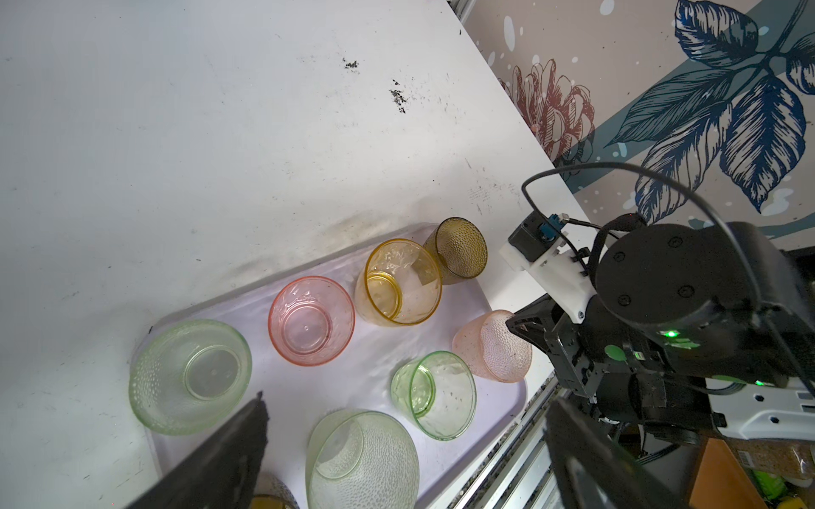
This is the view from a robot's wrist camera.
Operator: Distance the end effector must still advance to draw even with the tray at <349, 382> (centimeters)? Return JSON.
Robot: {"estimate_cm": 16.2}
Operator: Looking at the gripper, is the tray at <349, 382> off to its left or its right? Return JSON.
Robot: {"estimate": "left"}
